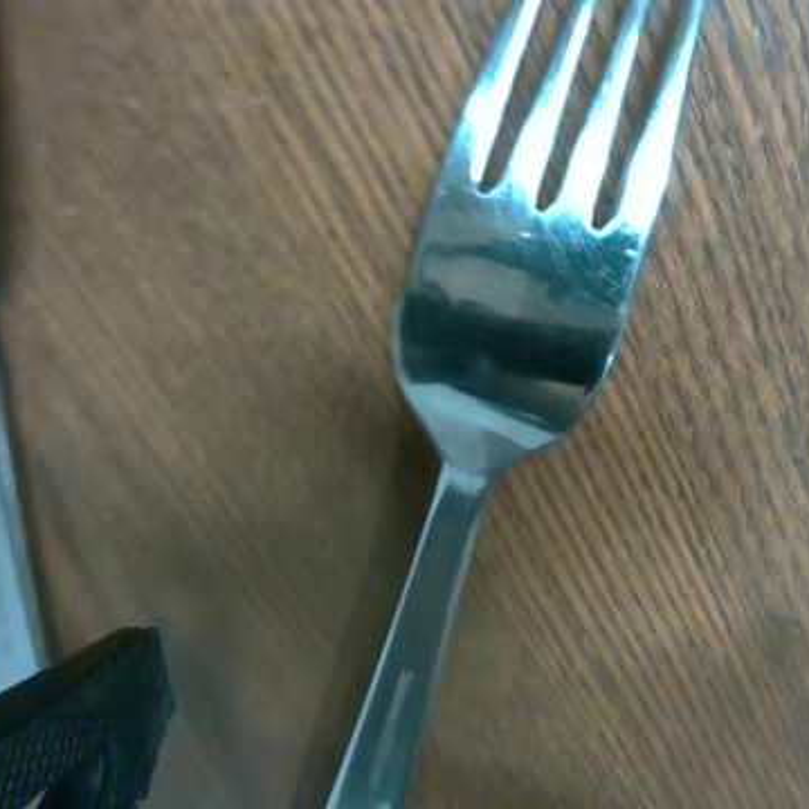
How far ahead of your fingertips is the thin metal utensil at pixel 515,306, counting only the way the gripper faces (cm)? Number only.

1.5

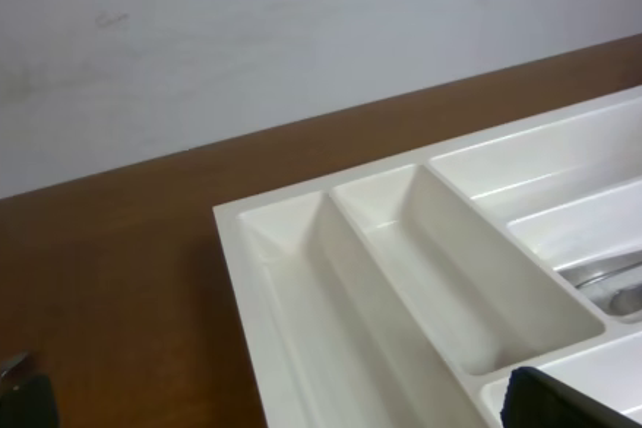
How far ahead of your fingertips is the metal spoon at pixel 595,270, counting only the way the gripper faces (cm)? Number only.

20.2

